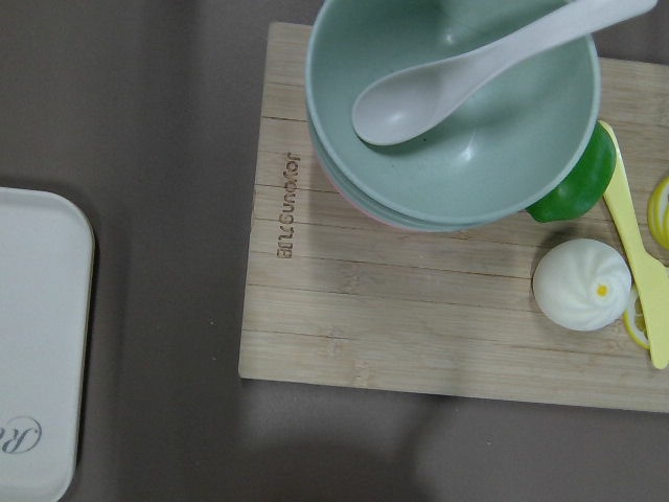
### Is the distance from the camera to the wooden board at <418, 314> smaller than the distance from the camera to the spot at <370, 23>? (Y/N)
N.

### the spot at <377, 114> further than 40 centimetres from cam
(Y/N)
N.

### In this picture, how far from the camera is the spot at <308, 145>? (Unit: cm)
32 centimetres.

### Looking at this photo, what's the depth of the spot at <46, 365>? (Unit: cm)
34 centimetres.

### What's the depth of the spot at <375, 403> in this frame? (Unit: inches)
14 inches.

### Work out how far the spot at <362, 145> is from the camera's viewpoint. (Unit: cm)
26 centimetres.

